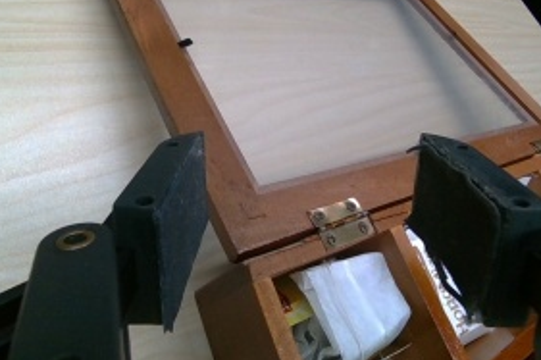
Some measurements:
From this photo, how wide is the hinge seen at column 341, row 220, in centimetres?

approx. 1.6 cm

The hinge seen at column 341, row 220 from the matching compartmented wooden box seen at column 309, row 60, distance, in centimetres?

approx. 14.0 cm

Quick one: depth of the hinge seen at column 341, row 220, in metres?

approx. 0.151 m

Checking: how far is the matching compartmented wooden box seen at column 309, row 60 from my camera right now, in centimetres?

approx. 26.6 cm

